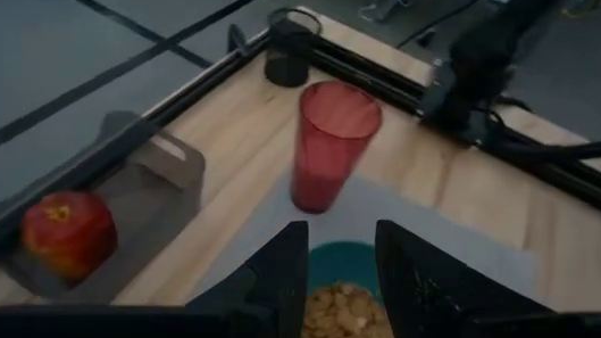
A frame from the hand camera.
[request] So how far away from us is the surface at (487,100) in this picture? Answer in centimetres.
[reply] Around 58.8 centimetres.
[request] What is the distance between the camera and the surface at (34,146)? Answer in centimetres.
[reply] Around 149.1 centimetres.
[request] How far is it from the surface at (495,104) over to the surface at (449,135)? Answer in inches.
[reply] Around 6.1 inches.
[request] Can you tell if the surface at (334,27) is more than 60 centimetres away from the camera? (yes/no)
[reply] Yes.
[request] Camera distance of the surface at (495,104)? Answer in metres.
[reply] Around 0.704 metres.
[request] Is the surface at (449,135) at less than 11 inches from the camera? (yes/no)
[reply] No.
